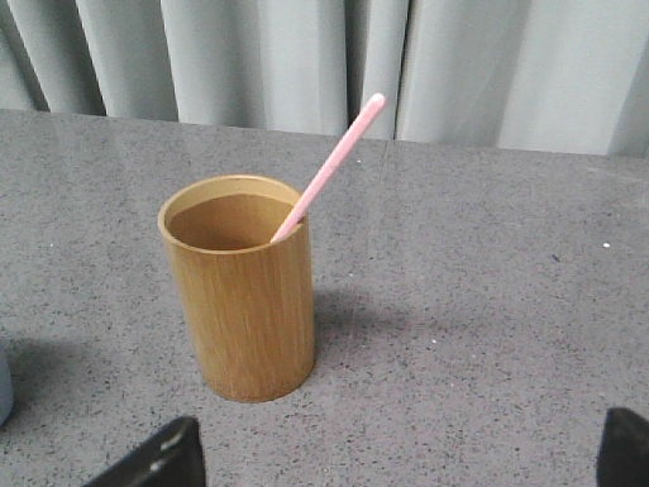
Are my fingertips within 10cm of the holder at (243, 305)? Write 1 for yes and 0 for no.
0
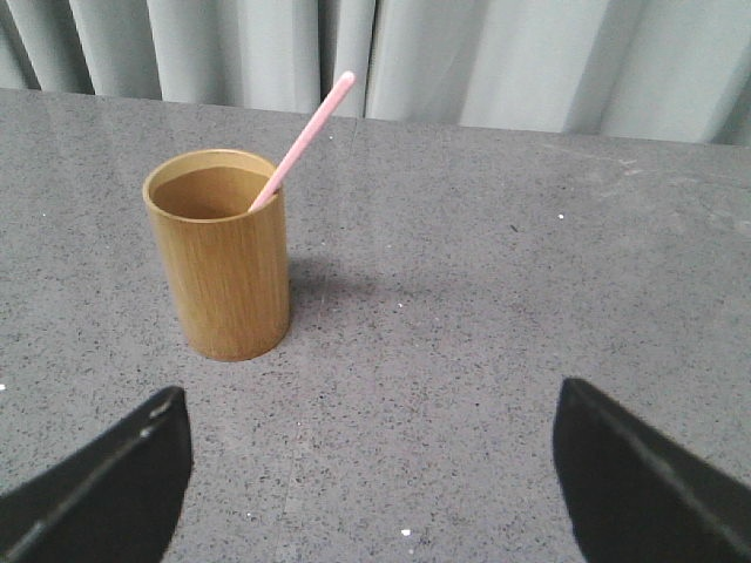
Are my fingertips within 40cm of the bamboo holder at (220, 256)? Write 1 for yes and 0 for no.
1
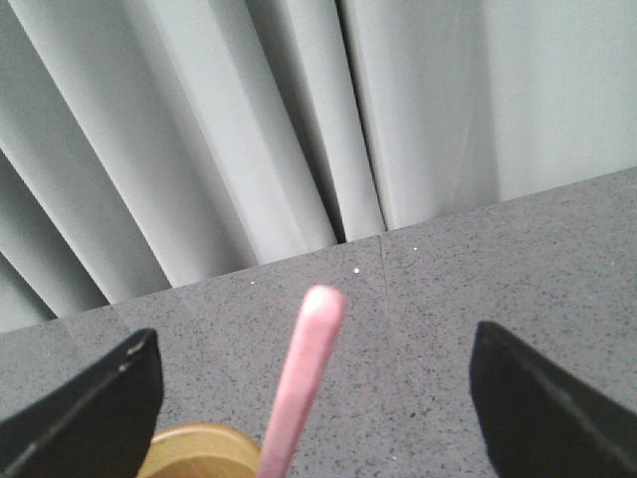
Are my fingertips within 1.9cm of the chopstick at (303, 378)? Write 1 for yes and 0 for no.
0
